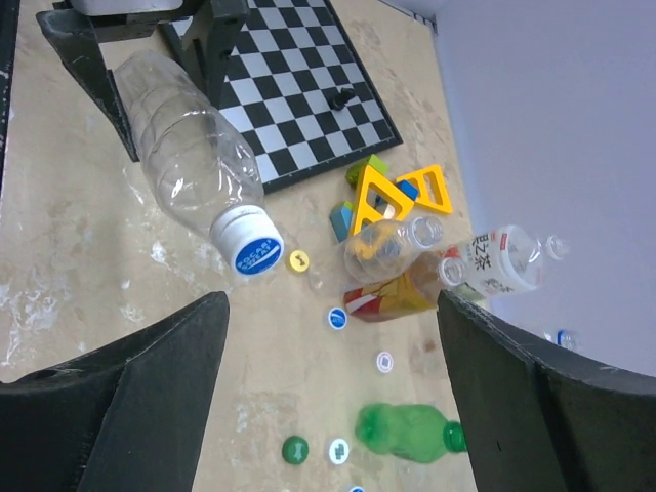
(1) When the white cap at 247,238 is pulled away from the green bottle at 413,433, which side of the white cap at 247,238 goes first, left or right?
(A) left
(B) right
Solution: A
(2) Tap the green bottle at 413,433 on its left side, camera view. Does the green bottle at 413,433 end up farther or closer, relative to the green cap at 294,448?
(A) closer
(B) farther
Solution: B
